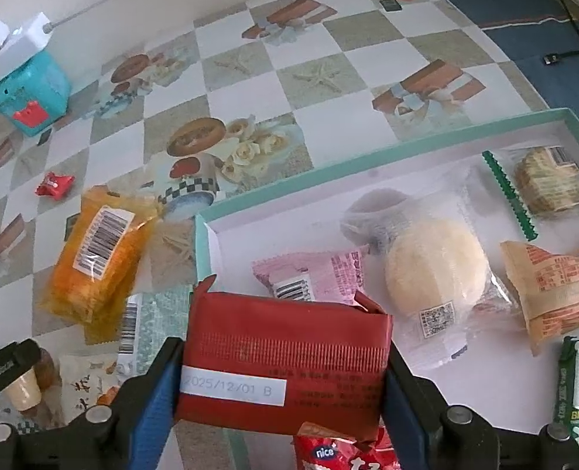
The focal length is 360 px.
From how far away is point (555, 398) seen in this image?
0.16m

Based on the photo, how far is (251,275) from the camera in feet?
0.74

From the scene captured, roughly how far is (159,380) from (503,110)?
0.30 metres

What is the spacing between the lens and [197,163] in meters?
0.28

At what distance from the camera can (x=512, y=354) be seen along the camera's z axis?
0.572ft

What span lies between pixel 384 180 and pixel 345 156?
0.118ft

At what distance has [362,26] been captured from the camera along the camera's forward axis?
0.32 m

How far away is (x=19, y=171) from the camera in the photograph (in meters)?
0.34

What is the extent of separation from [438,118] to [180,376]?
0.25 m

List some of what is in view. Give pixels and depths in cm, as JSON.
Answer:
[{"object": "red packet", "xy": [283, 372], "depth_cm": 9.6}]

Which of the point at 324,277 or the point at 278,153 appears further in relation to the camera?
the point at 278,153

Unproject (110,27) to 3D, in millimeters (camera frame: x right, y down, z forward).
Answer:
(-216, -259, 351)

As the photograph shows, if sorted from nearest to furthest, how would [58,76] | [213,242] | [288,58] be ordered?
[213,242]
[288,58]
[58,76]

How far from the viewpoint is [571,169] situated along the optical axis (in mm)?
193

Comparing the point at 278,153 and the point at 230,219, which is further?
the point at 278,153

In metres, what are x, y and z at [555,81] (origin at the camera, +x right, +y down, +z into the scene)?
(0.255, -0.149, 0.252)

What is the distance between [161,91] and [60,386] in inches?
11.39

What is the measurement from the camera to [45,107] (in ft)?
1.11
